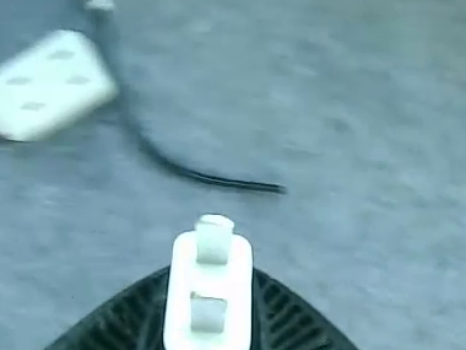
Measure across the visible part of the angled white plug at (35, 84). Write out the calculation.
Actual span ≈ 3.5 cm
Edge pixels: (18, 54), (60, 128)
Apparent span = √((60 − 18)² + (128 − 54)²) = 85 px
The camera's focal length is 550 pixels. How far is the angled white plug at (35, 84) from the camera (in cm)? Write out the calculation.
Distance from the camera = focal length × actual span / apparent span = 550 × 3.5 / 85 = 22.6 cm
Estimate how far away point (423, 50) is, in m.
0.269
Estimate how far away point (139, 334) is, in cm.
10.4
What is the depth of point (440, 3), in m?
0.272
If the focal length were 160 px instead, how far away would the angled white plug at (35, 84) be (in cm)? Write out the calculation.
Distance from the camera = focal length × actual span / apparent span = 160 × 3.5 / 85 = 6.6 cm
